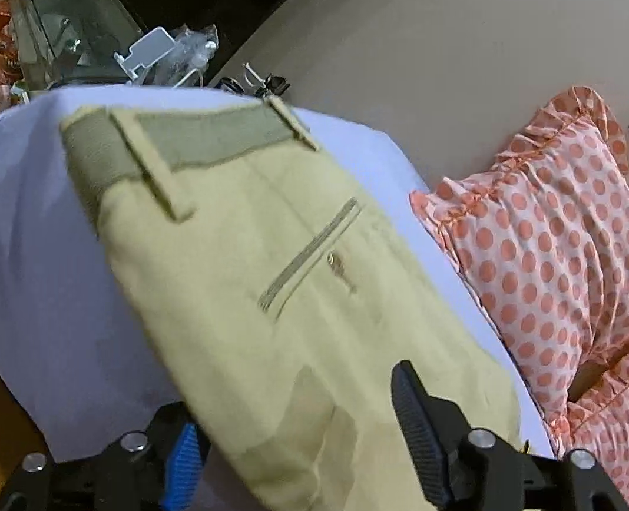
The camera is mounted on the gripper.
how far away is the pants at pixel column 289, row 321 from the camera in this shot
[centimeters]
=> 13.8
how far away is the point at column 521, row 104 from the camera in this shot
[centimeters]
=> 55.2
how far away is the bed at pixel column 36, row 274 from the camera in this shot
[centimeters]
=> 14.6
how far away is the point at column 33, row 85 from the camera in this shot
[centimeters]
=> 48.1
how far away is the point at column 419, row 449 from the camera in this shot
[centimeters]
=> 8.4
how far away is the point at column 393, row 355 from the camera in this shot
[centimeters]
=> 17.9
